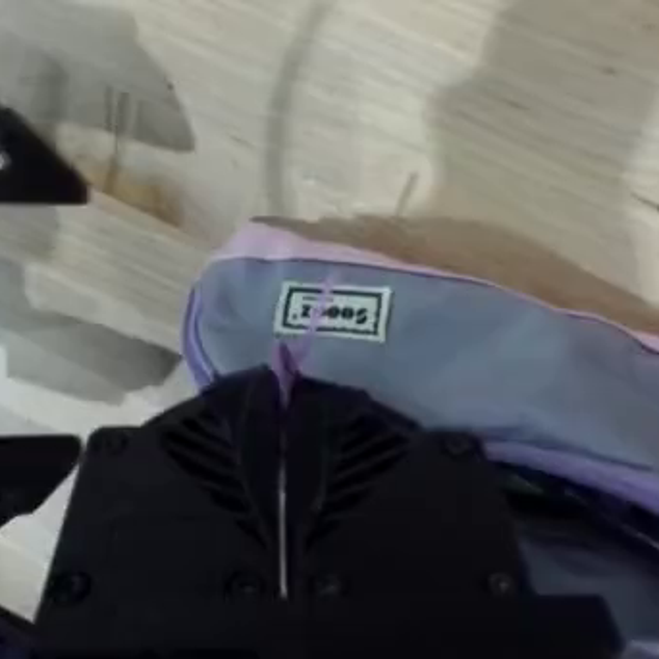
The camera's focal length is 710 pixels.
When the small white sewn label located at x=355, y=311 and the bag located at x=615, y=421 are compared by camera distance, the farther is the small white sewn label.
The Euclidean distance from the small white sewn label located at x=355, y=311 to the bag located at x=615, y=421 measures 9 cm.
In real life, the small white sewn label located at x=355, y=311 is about 4 cm long.
